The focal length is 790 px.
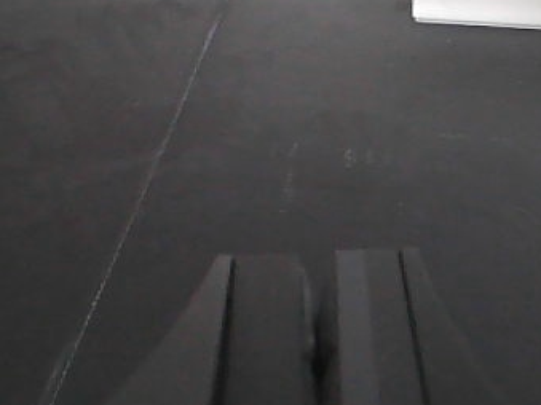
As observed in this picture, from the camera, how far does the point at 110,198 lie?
15.04 inches

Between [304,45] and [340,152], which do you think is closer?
[340,152]

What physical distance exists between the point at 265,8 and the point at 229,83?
10.8 centimetres

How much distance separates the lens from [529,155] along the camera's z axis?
41.2 cm

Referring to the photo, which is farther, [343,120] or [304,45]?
[304,45]

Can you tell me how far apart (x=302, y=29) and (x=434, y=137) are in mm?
147

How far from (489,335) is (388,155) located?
124 millimetres

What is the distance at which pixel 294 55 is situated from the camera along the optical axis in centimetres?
49.5

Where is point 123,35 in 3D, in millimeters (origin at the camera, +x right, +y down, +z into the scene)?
(-96, -110, 514)

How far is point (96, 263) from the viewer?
34.7cm

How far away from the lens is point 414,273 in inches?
4.17

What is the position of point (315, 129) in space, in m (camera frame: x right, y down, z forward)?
(0.025, -0.040, 0.429)

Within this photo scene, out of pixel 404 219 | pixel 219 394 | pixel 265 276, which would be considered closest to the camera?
pixel 219 394

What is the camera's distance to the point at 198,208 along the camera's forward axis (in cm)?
37.6

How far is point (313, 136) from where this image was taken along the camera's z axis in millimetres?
425

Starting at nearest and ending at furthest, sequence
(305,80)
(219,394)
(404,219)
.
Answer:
(219,394)
(404,219)
(305,80)

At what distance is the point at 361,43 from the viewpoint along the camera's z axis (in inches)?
19.96

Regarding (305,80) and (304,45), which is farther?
(304,45)

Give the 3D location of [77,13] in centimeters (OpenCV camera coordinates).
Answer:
(-13.2, -12.9, 53.7)

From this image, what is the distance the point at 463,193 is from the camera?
386 millimetres

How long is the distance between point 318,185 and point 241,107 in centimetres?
8.2

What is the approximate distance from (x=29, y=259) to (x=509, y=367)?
202 millimetres

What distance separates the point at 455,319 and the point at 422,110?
0.16 meters
